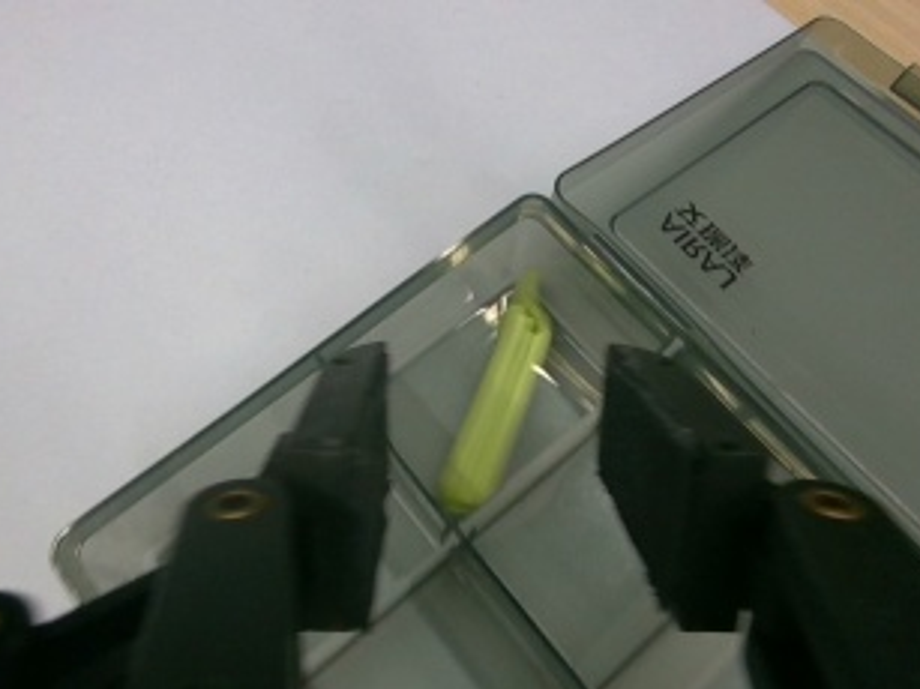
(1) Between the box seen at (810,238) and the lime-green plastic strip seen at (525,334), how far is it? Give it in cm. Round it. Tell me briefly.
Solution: About 9 cm.
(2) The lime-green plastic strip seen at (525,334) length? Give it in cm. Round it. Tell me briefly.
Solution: About 6 cm.
